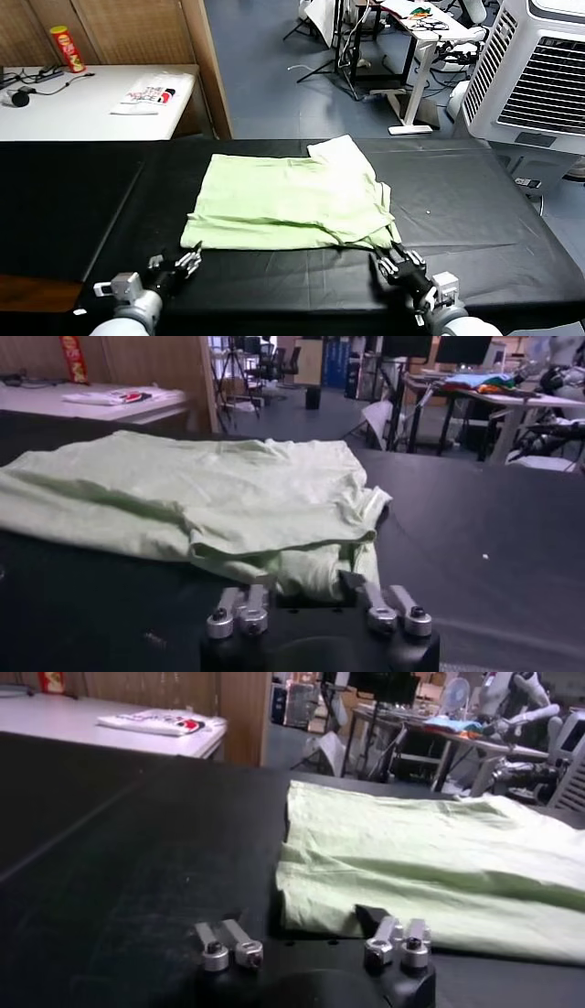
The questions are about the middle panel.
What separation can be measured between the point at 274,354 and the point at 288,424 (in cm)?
327.1

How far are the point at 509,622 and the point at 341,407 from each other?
5.619 metres

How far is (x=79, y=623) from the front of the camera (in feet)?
0.734

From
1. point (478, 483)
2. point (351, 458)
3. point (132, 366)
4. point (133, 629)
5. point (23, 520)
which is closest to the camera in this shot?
point (133, 629)

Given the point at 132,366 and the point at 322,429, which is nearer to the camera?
the point at 132,366

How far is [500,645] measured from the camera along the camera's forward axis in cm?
21.6

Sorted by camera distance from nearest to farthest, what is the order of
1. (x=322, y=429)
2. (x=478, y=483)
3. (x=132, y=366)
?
(x=478, y=483)
(x=132, y=366)
(x=322, y=429)

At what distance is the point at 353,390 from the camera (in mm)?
6717

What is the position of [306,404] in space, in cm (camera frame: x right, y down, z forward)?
(22.7, -188.7, 540.3)

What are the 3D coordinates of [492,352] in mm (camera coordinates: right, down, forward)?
(2583, -2044, 3874)

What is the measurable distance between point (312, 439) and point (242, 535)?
11.549 feet

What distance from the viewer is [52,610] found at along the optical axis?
0.771 ft

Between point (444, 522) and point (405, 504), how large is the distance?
5.7 cm

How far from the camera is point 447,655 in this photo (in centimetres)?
20.9

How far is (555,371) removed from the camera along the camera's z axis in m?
2.034

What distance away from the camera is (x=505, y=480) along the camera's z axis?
1.602 feet

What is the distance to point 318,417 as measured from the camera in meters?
4.732

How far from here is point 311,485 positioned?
43.5 centimetres

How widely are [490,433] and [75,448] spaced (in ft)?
7.682

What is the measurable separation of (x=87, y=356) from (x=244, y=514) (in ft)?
5.567

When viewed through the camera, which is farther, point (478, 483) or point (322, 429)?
point (322, 429)

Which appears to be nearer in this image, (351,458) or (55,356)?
(351,458)

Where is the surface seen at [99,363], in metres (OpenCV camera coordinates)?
(-0.970, -0.725, 1.487)
